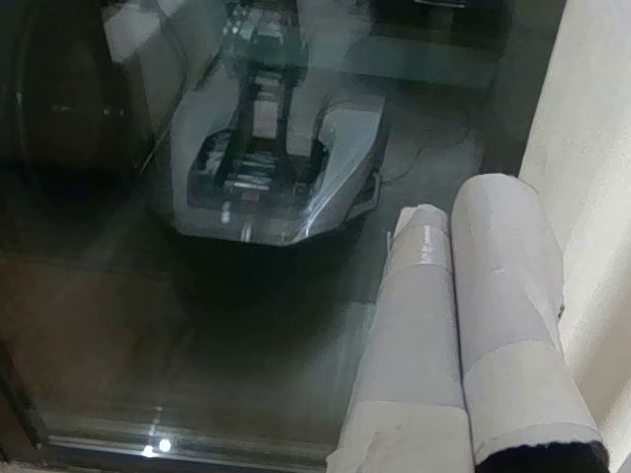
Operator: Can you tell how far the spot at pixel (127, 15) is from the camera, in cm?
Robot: 64.8 cm
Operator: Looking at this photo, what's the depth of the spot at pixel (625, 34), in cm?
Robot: 41.9 cm
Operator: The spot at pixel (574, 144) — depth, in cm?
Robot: 48.0 cm
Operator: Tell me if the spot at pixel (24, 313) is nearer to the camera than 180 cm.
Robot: yes
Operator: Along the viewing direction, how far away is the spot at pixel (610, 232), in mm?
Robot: 511 mm
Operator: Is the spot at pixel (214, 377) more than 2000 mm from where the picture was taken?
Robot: no
